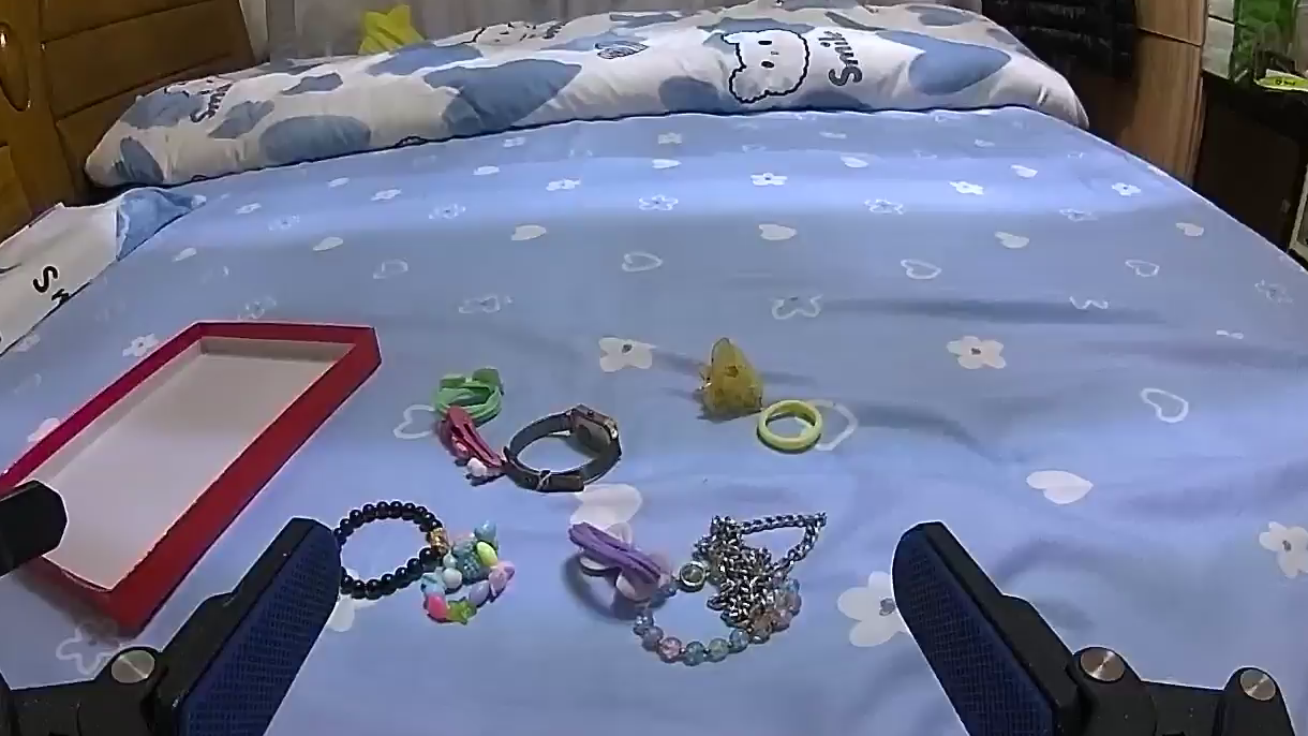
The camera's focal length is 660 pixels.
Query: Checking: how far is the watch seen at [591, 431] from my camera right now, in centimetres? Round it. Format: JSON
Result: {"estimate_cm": 37}
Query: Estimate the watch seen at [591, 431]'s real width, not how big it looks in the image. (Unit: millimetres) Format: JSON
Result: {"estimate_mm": 66}
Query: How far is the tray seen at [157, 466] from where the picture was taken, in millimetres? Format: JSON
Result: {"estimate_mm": 370}
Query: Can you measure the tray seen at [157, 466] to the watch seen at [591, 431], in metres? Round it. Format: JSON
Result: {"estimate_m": 0.31}
